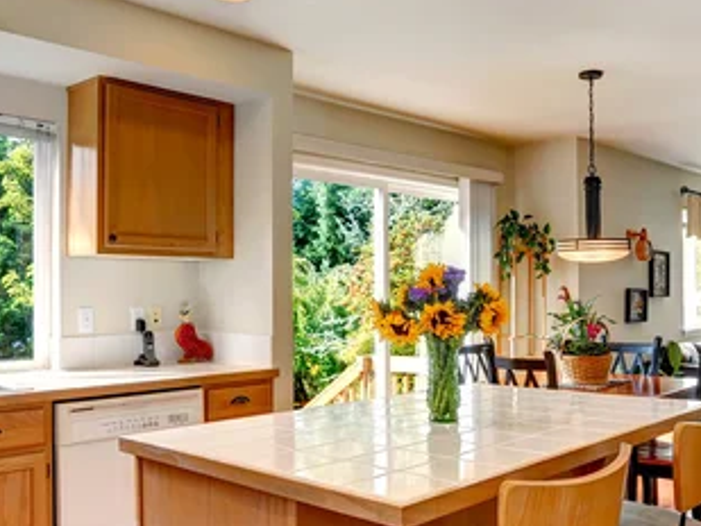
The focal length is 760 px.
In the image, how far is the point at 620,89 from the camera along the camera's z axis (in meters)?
4.54

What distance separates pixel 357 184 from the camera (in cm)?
498

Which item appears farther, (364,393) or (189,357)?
(364,393)

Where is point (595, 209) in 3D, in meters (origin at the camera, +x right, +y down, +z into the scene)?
(1.40, -0.30, 4.36)

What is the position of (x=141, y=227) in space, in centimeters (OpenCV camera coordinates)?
(-93, -15, 345)

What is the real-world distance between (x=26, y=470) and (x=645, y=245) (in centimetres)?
524

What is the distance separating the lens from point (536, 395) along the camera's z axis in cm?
265

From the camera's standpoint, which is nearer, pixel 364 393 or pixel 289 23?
pixel 289 23

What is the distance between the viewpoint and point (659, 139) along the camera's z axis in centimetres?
596

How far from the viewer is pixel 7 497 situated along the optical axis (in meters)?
2.75

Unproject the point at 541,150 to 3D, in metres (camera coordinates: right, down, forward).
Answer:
(1.49, -0.86, 6.02)

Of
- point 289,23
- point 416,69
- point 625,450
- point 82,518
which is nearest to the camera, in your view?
point 625,450

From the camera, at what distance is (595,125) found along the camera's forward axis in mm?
5493

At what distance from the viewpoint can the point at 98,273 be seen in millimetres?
3672

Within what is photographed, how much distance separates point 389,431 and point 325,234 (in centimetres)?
329

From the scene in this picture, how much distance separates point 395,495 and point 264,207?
8.26ft

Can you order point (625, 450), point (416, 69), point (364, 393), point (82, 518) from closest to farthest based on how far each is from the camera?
point (625, 450)
point (82, 518)
point (416, 69)
point (364, 393)

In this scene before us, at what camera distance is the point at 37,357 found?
357cm

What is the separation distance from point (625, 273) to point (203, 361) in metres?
3.95

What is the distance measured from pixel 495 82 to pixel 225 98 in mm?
1574

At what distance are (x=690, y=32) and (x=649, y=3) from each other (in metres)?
0.48

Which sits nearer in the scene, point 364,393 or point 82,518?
point 82,518

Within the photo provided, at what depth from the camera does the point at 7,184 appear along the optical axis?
356cm
